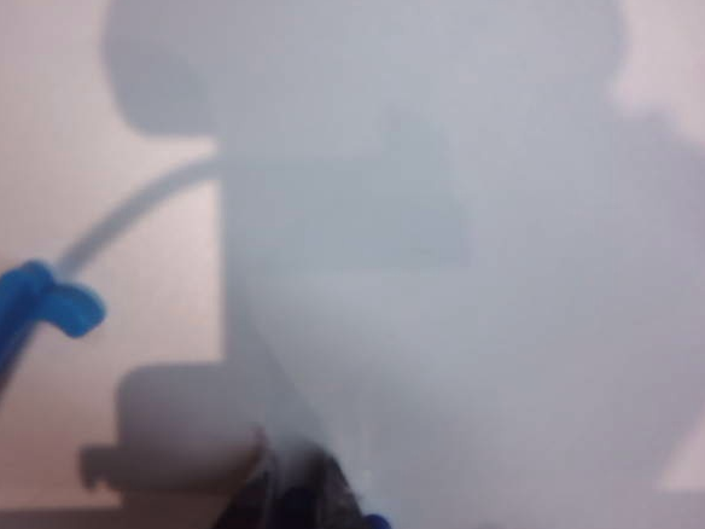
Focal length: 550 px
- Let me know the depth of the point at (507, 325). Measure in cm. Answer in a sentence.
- Looking through the camera, the point at (507, 325) is about 9.8 centimetres away.
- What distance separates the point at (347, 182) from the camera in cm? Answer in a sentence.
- From where the picture was taken, the point at (347, 182) is about 9.1 centimetres away.
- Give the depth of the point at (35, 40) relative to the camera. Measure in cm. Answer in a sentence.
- The estimated depth of the point at (35, 40) from the camera is 8.3 centimetres.
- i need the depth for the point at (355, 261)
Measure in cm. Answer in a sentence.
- By my estimate, the point at (355, 261) is 9.4 centimetres from the camera.
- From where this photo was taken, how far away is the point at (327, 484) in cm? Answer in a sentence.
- The z-distance from the camera to the point at (327, 484) is 8.8 centimetres.
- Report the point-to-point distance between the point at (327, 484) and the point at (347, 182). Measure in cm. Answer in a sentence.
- The Euclidean distance from the point at (327, 484) to the point at (347, 182) measures 4.9 centimetres.
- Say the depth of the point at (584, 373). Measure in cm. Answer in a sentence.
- The point at (584, 373) lies at roughly 10.1 centimetres from the camera.
